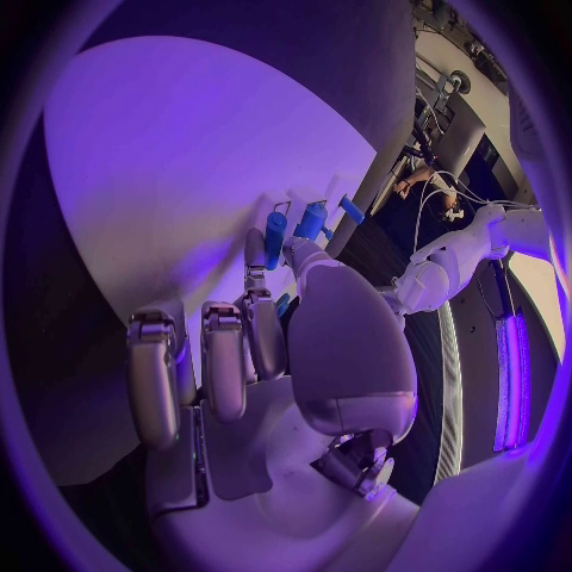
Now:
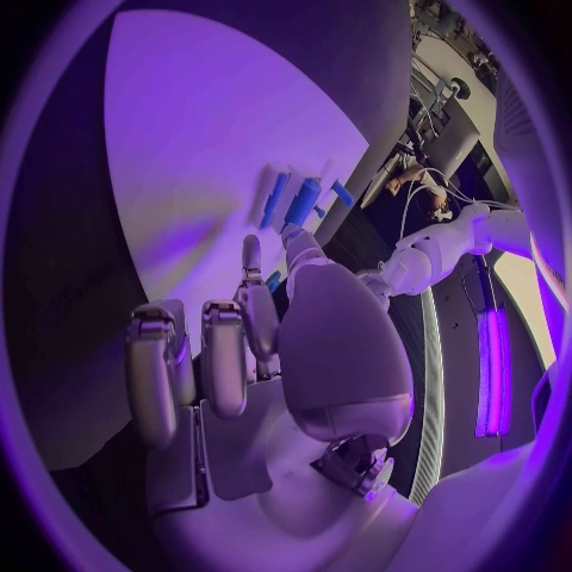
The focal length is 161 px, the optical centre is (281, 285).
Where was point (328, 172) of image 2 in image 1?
[334, 190]
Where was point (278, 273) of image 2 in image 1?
[286, 295]
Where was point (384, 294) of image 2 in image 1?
[399, 313]
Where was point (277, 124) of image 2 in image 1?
[269, 147]
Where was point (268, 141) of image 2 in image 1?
[261, 168]
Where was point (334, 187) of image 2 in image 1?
[341, 204]
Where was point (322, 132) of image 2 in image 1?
[325, 148]
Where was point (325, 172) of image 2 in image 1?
[331, 191]
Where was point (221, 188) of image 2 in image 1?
[209, 230]
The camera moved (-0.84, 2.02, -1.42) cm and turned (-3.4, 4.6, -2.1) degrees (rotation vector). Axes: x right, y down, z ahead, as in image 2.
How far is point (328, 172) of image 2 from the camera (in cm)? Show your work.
In image 1: (334, 190)
Lens distortion: too large to triangulate
Depth: about 20.7 cm
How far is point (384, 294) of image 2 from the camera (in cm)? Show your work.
In image 1: (399, 313)
Lens distortion: too large to triangulate
Depth: about 31.7 cm
